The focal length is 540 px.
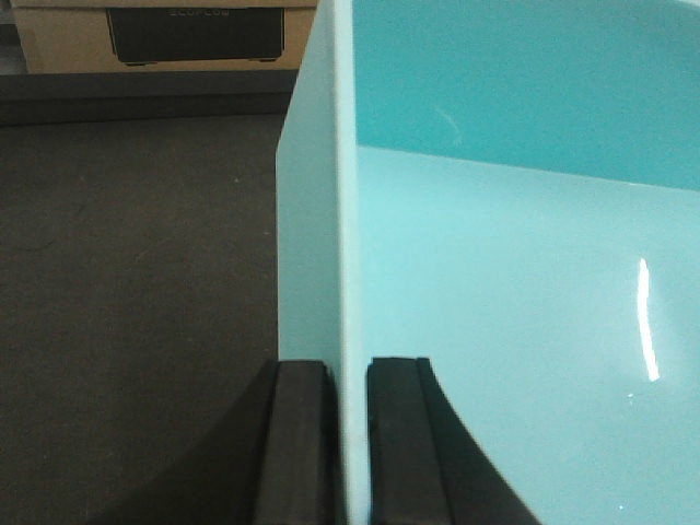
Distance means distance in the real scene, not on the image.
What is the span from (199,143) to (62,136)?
196mm

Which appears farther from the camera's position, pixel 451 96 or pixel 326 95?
pixel 451 96

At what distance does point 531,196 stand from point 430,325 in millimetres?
86

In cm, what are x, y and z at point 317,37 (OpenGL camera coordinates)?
(-0.5, 5.5, -14.9)

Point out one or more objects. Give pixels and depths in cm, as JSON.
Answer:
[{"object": "blue bin", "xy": [491, 305], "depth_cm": 21.9}]

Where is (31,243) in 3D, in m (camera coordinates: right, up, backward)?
(-0.363, -0.007, -0.651)

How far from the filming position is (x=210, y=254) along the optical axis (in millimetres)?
671

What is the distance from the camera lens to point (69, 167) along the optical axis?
0.771 meters

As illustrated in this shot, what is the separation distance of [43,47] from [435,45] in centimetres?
68.2

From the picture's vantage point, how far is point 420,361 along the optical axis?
9.9 cm

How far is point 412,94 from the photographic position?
21.1 cm

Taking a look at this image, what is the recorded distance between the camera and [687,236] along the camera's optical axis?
10.38 inches

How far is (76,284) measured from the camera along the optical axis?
610 millimetres

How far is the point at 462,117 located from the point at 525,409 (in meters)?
0.119

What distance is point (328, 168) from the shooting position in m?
0.123

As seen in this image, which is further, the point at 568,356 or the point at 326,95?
the point at 568,356

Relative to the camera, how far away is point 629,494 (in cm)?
20.3

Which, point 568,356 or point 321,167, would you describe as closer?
point 321,167
